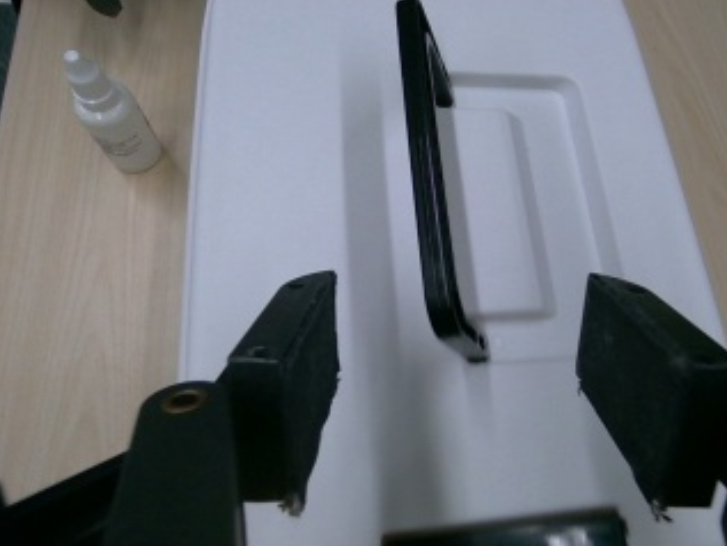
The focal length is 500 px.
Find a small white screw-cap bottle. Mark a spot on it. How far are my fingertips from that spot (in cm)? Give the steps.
Where the fingertips would meet: pixel (449, 299), depth: about 11.2 cm
Small white screw-cap bottle: pixel (104, 104), depth: about 26.0 cm
Ahead = object depth - fingertip depth = 26.0 - 11.2 = 14.8 cm
Right of the fingertips: about -16.9 cm
Down from the fingertips: about -9.4 cm
Total distance = sqrt(ahead^2 + right^2 + down^2) = sqrt(14.8^2 + (-16.9)^2 + (-9.4)^2) = 24.4 cm
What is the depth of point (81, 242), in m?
0.292
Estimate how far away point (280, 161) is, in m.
0.172
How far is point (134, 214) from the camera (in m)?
0.302
